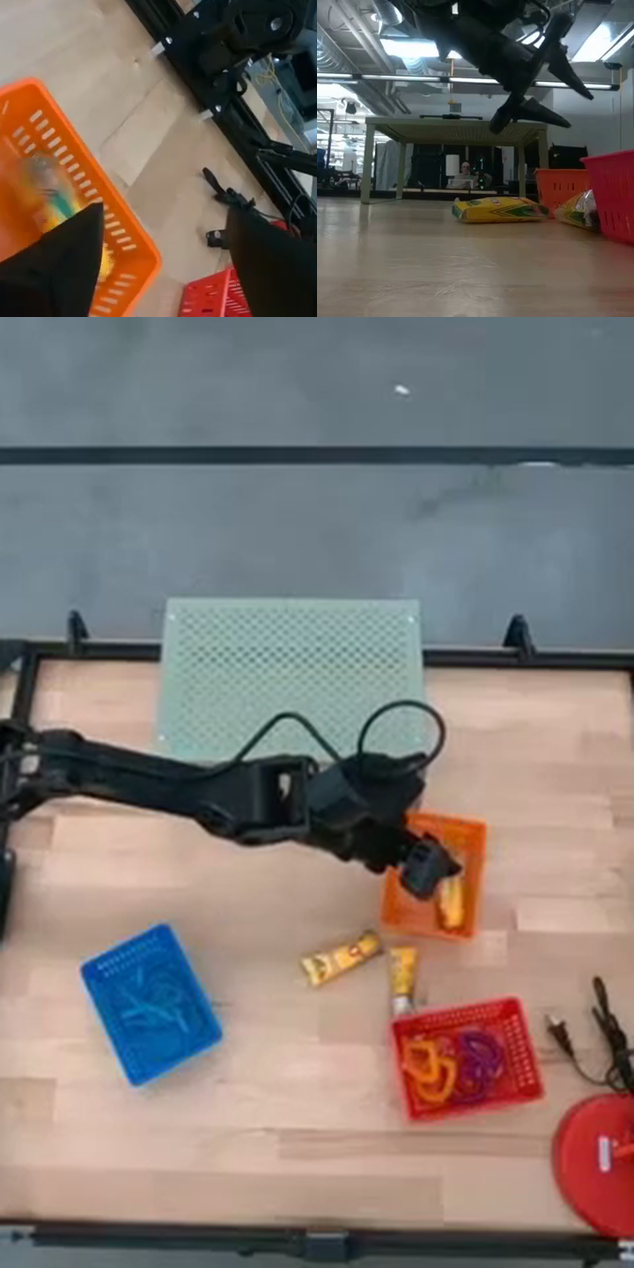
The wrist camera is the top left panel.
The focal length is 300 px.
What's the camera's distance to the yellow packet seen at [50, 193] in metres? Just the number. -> 0.219
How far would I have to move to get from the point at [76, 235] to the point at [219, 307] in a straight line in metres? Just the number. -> 0.249
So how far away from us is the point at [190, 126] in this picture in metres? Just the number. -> 0.483
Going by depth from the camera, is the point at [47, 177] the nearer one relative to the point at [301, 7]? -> Yes.
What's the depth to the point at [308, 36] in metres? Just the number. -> 0.352
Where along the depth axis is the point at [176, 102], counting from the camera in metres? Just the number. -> 0.476
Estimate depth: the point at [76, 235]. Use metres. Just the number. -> 0.077
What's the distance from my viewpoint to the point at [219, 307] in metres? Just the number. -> 0.281
